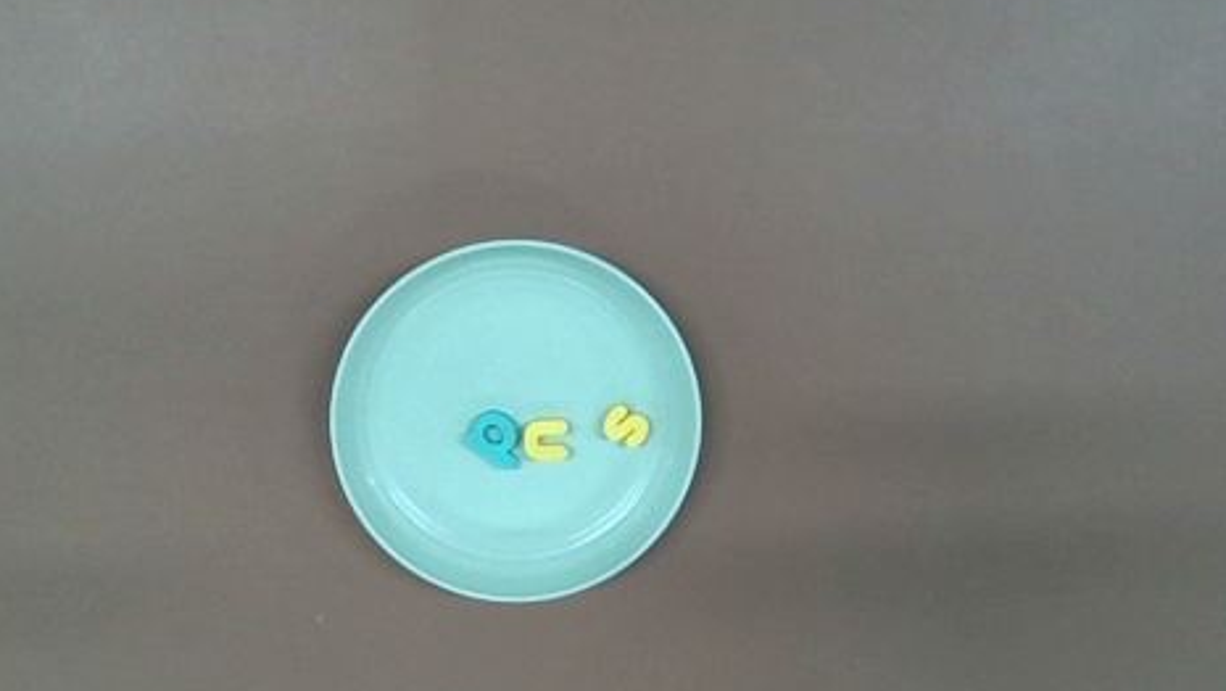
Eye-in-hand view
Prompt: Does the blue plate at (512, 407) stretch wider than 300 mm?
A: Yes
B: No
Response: B

